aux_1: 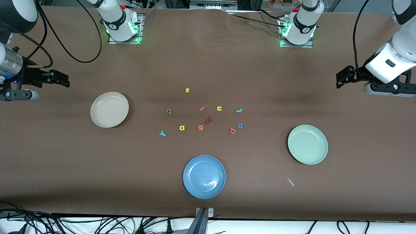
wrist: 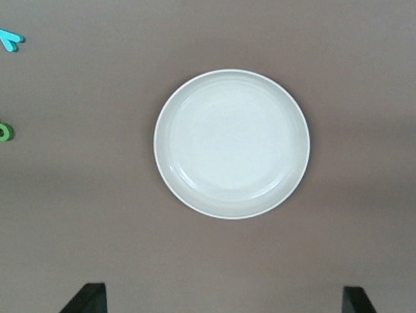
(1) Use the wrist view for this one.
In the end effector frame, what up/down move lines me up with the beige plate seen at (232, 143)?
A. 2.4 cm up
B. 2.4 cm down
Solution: A
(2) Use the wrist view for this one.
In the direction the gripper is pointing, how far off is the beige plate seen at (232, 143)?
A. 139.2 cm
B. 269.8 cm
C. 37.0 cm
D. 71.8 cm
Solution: C
